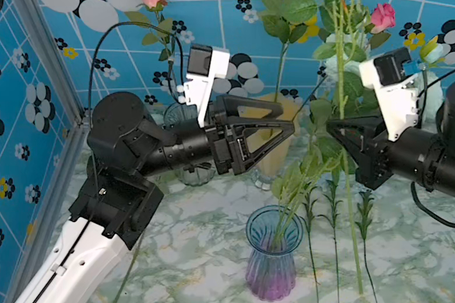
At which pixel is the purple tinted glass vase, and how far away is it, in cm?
(275, 232), 78.0 cm
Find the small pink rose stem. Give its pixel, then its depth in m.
(383, 16), 0.788 m
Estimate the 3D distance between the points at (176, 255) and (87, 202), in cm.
50.4
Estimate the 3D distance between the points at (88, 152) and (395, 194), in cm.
80.4
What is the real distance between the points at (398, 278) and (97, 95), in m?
0.929
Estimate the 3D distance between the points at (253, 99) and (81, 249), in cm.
27.6
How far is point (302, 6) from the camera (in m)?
0.480
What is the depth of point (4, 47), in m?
0.933
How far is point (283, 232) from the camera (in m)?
0.786
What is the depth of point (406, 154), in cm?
45.8
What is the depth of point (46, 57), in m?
1.083
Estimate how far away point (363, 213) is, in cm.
100.3
